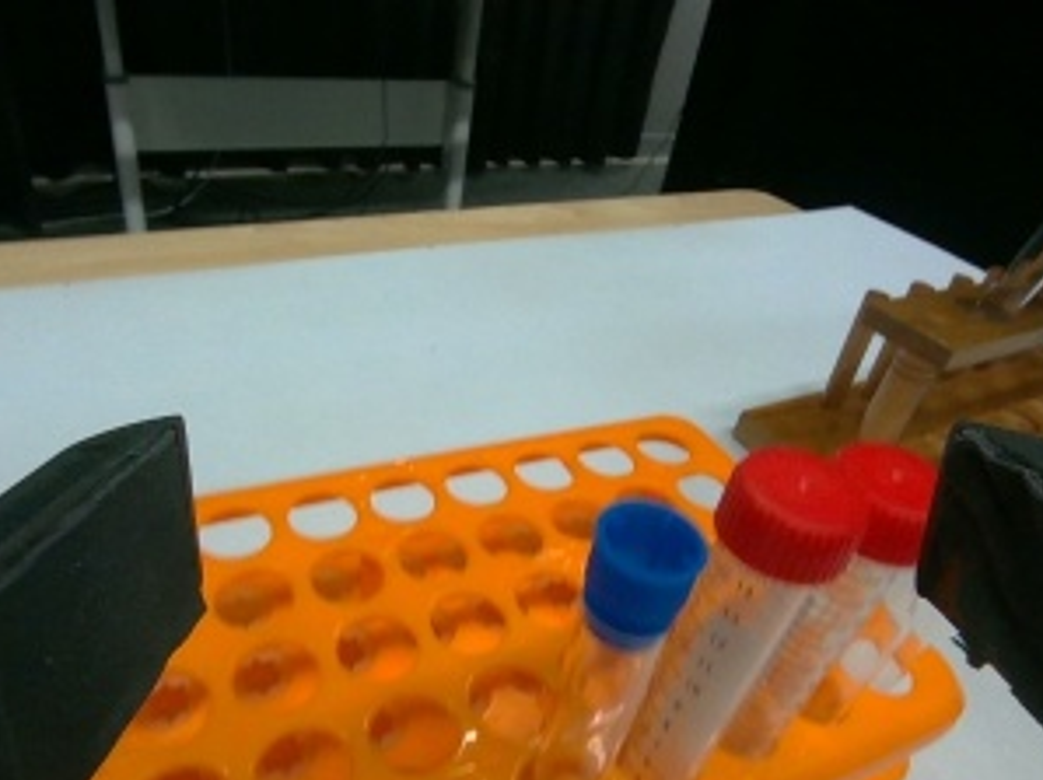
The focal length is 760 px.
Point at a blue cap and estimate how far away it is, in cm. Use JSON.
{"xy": [649, 550], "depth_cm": 11.2}
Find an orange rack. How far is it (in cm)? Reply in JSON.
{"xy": [348, 704], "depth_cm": 15.7}
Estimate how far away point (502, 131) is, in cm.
241.1
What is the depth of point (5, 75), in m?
1.34
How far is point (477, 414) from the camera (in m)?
0.33
